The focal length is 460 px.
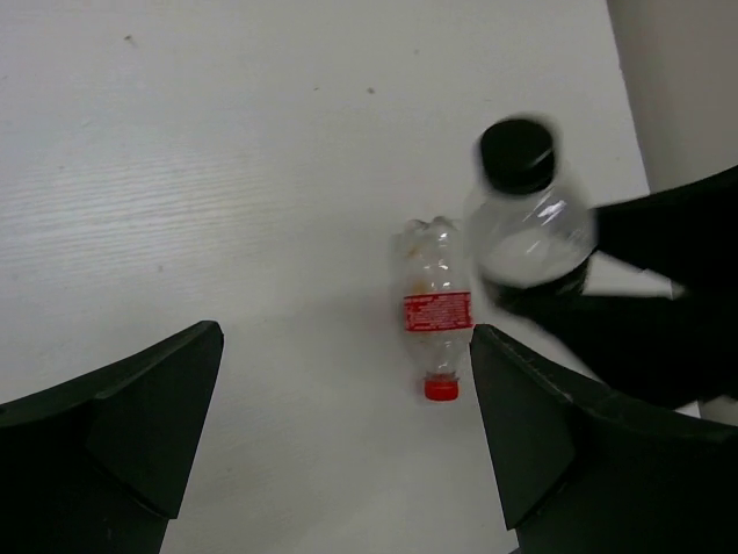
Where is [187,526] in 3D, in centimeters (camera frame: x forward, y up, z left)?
(33.0, -18.5, 13.5)

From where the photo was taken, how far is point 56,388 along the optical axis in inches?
3.54

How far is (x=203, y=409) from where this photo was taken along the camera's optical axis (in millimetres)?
136

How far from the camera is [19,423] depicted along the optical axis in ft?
0.217

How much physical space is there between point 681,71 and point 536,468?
0.692 m

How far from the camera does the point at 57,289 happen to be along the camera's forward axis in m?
0.307

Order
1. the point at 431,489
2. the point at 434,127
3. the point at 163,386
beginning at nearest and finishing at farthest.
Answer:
1. the point at 163,386
2. the point at 431,489
3. the point at 434,127

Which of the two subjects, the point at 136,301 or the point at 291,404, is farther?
the point at 291,404

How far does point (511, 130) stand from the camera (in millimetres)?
194

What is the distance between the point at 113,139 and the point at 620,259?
13.92 inches

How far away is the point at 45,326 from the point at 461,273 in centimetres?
31.3

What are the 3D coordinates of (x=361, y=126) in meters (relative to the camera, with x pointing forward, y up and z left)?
(0.423, 0.140, 0.007)

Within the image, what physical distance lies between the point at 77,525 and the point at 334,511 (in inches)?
13.48

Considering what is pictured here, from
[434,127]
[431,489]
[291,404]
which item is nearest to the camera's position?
[291,404]

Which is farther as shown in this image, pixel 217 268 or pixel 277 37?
pixel 277 37

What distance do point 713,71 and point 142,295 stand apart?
691 mm

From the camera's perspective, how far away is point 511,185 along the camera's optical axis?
196 millimetres

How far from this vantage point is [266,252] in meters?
0.374

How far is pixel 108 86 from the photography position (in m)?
0.332

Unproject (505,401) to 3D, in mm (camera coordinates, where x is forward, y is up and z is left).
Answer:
(114, -31, -34)

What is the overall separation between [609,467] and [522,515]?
4.4 centimetres

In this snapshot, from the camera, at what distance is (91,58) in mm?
329

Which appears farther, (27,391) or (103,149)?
(103,149)
